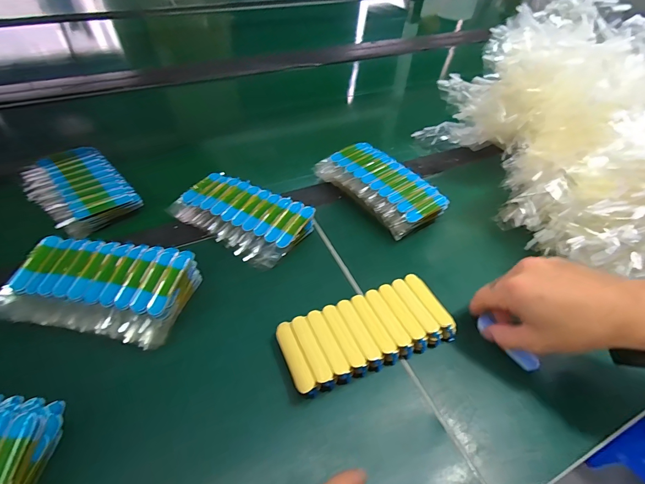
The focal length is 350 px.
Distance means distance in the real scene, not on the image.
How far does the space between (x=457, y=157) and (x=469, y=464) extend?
419mm

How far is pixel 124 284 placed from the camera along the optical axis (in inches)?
12.40

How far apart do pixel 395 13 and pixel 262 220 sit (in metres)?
1.31

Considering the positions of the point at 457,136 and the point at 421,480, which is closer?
the point at 421,480

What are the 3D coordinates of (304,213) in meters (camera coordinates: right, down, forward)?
(-0.021, -0.033, 0.401)

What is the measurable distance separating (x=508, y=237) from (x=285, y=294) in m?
0.28

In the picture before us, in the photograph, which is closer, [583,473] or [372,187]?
[372,187]

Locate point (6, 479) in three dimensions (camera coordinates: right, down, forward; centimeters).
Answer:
(-19.6, 14.7, 21.5)

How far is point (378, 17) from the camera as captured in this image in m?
1.33

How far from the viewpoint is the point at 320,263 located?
384 millimetres

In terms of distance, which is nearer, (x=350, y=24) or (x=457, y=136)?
(x=457, y=136)

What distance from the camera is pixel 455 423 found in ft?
0.93

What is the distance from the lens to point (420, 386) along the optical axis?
0.985 ft

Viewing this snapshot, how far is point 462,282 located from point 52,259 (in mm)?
421

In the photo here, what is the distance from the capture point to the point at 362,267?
38.6 centimetres

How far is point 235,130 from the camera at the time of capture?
1.87 meters

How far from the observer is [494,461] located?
26.6cm

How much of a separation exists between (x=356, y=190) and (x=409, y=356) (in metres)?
0.20

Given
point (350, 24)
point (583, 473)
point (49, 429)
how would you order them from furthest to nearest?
point (350, 24) → point (583, 473) → point (49, 429)

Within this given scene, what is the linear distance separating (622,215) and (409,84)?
5.037ft

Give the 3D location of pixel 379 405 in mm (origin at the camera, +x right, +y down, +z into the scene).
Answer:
(47, 136, 288)

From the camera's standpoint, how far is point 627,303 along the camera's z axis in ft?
0.81

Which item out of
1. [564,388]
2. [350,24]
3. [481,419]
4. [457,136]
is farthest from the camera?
[350,24]
